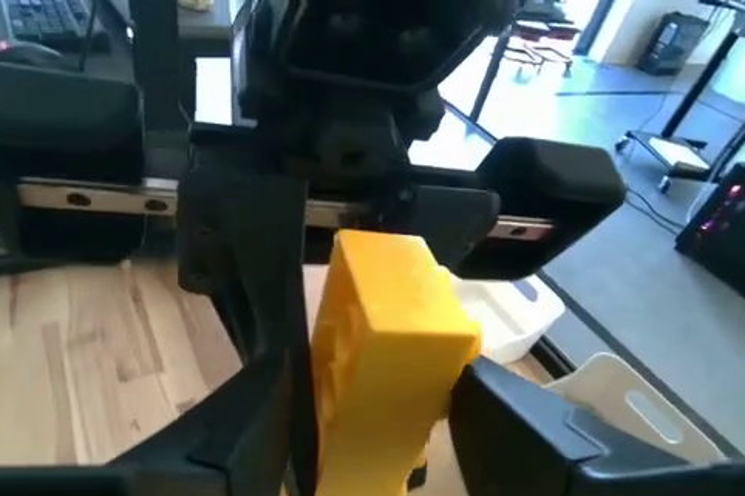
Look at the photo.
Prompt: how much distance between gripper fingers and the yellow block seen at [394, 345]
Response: It measures 2.1 cm.

